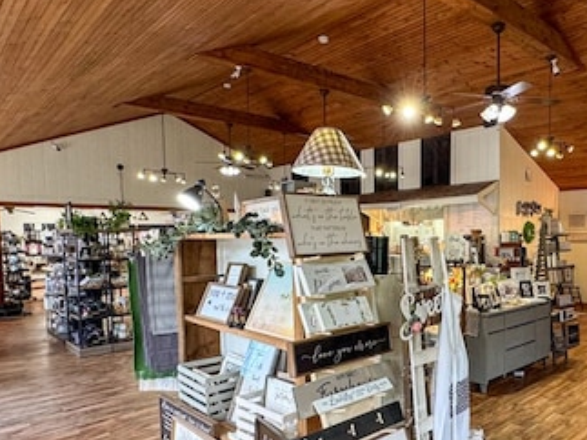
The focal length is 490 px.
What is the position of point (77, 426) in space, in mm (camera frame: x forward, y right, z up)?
(4321, -1723, -1730)

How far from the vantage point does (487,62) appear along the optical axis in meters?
6.19

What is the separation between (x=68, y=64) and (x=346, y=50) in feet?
11.1

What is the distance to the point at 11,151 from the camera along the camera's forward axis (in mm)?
11478

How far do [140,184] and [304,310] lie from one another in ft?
35.7

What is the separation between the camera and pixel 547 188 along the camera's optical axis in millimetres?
9046

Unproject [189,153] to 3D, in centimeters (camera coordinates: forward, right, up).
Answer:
(1311, -238, 156)

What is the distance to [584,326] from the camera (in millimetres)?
7364

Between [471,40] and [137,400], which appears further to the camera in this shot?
[471,40]

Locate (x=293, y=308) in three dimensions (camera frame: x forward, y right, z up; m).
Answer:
(2.33, 0.02, -0.43)

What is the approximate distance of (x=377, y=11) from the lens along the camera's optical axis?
569 centimetres

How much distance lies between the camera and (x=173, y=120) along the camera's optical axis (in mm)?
12903

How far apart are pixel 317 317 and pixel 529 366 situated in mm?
4118

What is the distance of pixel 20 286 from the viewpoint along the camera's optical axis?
12357mm

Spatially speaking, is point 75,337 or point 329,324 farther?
point 75,337

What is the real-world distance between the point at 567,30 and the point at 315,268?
4.64 metres

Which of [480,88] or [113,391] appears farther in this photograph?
[480,88]

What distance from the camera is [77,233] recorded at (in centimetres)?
765

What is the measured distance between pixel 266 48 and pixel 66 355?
4.82 metres

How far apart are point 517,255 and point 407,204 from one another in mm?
2649

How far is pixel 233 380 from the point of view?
307 cm

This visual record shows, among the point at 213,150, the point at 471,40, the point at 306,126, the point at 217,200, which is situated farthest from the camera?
the point at 213,150

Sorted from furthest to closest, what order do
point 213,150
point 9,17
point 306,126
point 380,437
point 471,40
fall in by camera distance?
point 213,150 > point 306,126 > point 471,40 > point 9,17 > point 380,437
